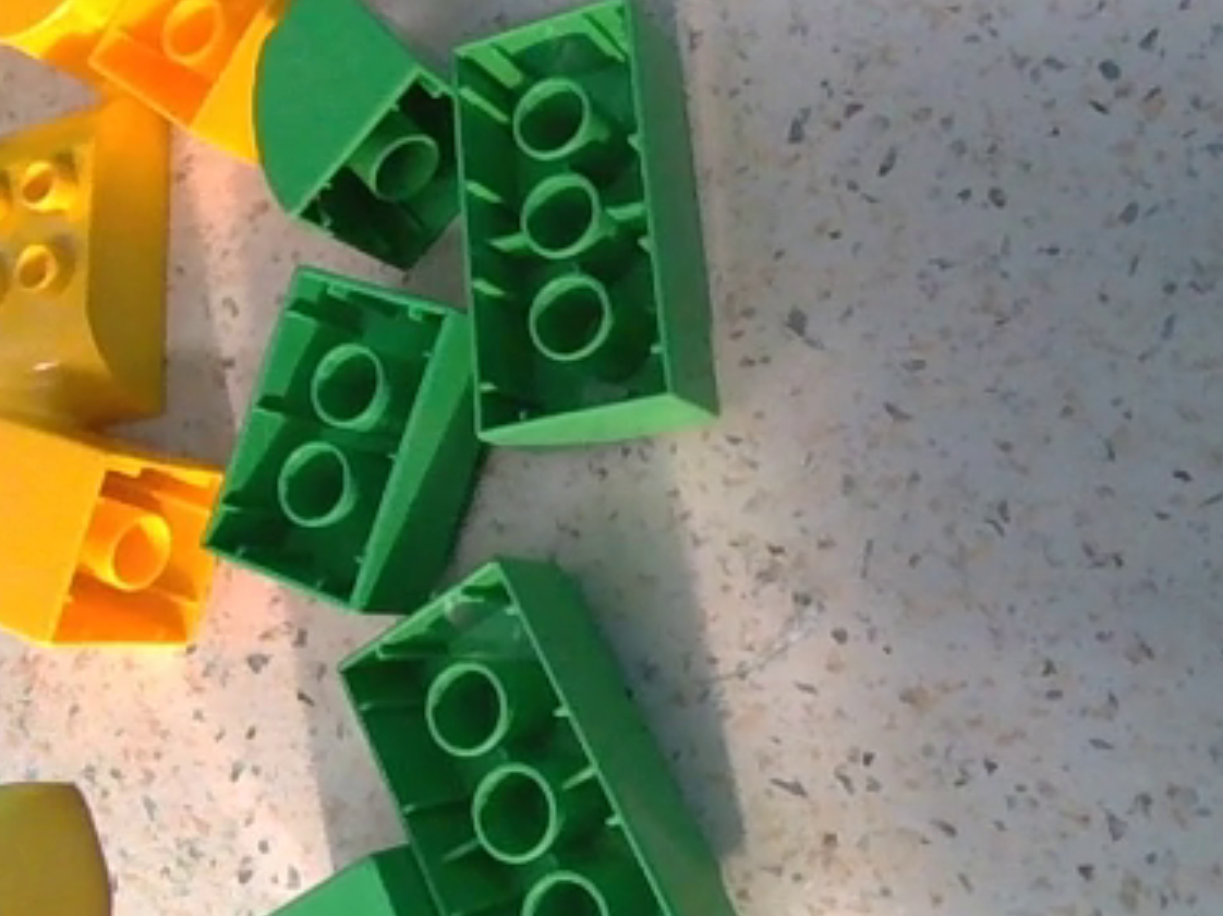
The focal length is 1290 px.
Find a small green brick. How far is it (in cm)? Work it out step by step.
Pixel: (351, 112)
Opposite edges: (263, 49), (448, 220)
Size in pixels = sqrt((448 - 263)^2 + (220 - 49)^2) = 252 px
Physical size ≈ 4.0 cm
Depth = focal length * physical size / size in pixels = 1290 * 4.0 / 252 = 20.5 cm
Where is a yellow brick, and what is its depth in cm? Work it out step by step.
Pixel: (60, 538)
Opposite edges: (36, 638), (87, 435)
Size in pixels = sqrt((87 - 36)^2 + (638 - 435)^2) = 209 px
Physical size ≈ 3.2 cm
Depth = focal length * physical size / size in pixels = 1290 * 3.2 / 209 = 19.8 cm
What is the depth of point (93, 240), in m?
0.229
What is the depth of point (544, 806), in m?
0.183
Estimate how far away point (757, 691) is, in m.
0.188
